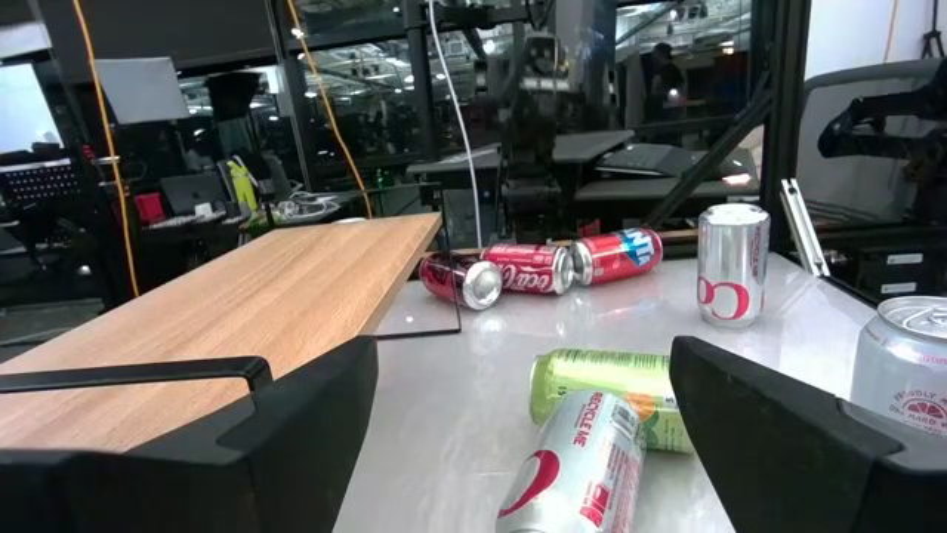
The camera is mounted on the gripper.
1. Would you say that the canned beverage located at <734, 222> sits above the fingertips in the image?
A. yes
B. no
A. yes
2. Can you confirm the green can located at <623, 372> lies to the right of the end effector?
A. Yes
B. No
A. Yes
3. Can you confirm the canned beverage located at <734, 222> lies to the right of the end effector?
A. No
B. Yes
B. Yes
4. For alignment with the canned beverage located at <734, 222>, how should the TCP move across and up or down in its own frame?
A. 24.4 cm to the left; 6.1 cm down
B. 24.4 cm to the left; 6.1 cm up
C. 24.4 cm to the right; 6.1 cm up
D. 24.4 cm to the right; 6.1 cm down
D. 24.4 cm to the right; 6.1 cm down
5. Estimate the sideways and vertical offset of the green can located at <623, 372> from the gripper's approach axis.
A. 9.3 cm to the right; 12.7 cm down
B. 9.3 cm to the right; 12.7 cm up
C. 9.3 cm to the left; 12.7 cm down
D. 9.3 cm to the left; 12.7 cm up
A. 9.3 cm to the right; 12.7 cm down
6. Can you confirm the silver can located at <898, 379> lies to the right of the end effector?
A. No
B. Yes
B. Yes
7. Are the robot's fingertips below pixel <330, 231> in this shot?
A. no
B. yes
B. yes
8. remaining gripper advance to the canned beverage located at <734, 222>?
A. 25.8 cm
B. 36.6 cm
B. 36.6 cm
